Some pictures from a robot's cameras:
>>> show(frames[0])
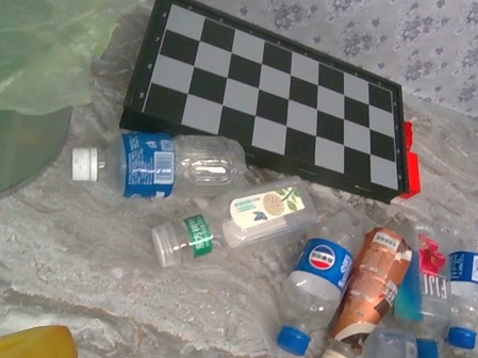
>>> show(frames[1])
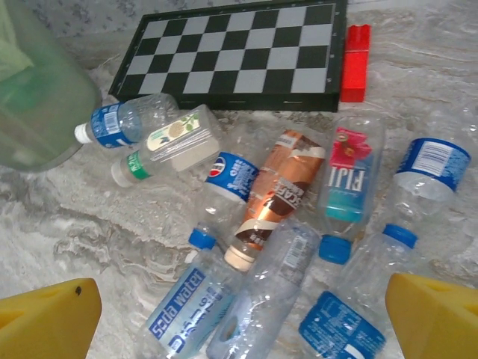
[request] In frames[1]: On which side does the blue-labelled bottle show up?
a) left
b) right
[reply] b)
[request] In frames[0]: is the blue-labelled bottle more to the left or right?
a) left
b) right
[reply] a)
